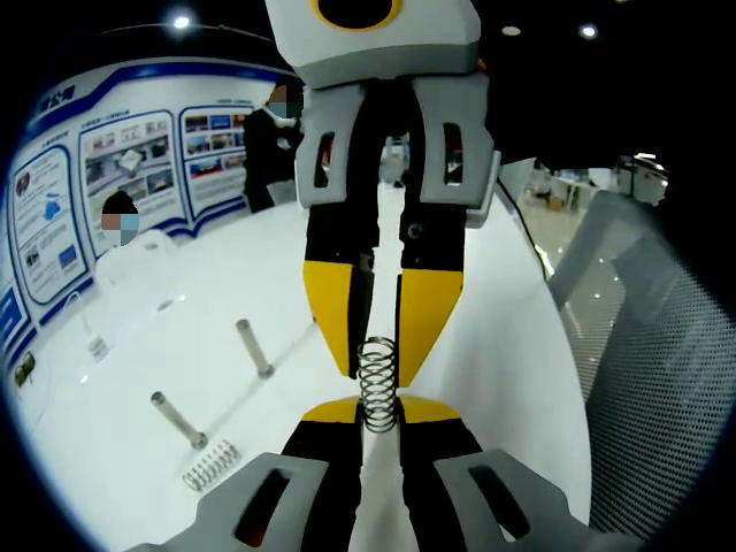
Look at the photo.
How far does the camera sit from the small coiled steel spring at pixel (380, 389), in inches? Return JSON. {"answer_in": 3.9}
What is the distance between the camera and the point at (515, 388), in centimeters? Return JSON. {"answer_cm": 15.6}
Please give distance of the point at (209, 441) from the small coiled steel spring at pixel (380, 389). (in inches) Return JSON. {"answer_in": 6.0}
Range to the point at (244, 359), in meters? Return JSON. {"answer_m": 0.213}
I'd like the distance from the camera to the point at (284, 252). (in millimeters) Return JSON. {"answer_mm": 496}
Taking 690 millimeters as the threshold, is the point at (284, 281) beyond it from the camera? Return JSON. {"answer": false}
